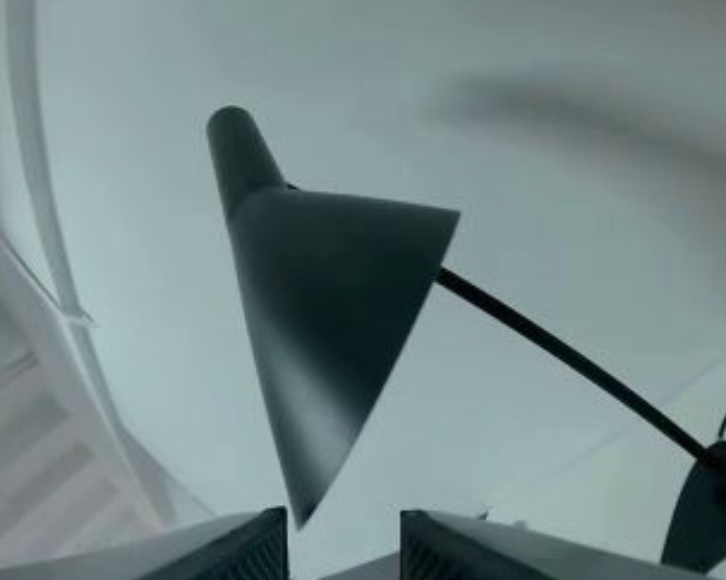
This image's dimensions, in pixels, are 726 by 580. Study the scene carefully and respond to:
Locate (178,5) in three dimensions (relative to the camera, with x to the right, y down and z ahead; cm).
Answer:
(-22.9, -37.4, 37.5)

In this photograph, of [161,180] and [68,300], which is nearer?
[161,180]

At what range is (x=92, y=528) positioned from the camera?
10.074 feet

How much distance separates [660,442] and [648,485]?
71 millimetres

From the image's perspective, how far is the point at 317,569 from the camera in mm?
1124

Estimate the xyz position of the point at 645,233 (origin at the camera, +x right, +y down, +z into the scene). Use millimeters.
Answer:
(240, -52, 267)

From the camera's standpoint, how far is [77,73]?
528 mm

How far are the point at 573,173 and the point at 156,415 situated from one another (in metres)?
1.42

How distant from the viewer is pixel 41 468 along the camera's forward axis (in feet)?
8.43

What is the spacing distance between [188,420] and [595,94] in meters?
1.20

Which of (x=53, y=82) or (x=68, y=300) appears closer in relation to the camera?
(x=53, y=82)

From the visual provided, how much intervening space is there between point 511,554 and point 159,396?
4.068ft

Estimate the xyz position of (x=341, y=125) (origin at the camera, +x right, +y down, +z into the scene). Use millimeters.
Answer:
(-21, -170, 360)

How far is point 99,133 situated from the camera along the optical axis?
572mm

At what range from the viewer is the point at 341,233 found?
12.4 cm

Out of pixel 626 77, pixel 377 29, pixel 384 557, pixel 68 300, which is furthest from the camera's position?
pixel 68 300

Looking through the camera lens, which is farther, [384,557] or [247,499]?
[247,499]

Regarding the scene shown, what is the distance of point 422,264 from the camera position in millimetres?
112

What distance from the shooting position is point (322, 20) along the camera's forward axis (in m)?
0.32

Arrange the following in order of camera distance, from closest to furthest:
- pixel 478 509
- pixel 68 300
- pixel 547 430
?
pixel 547 430 → pixel 478 509 → pixel 68 300

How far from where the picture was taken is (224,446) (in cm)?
95.3

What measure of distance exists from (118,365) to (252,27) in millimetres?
1238

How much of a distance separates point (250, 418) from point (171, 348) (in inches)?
10.62
